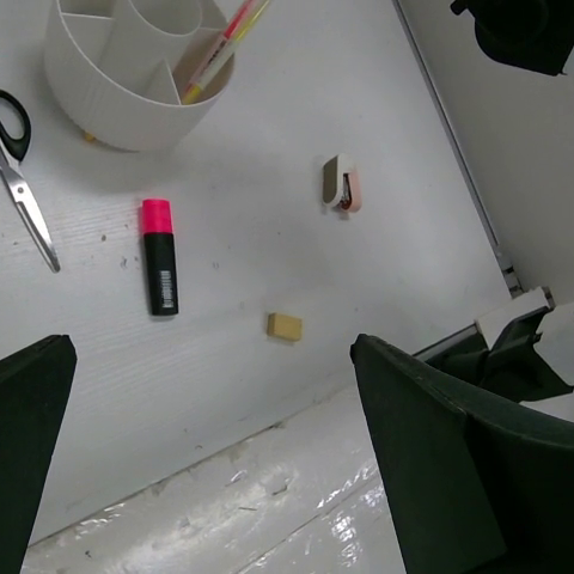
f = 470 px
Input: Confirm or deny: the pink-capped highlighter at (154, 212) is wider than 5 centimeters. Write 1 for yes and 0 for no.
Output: 0
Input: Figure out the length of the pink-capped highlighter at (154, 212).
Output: About 10.5 centimeters.
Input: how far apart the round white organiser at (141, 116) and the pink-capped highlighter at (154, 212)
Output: approx 8.5 centimeters
